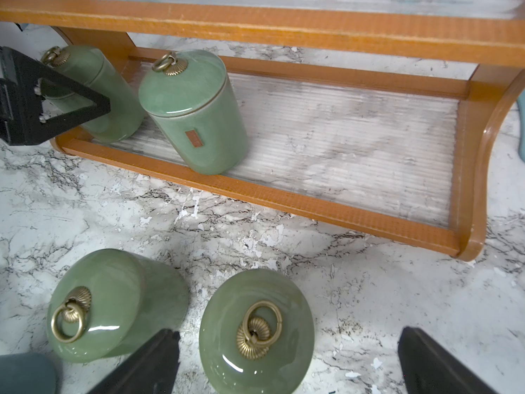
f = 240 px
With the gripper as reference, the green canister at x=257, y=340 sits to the left.
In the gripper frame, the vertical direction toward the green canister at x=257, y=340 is down.
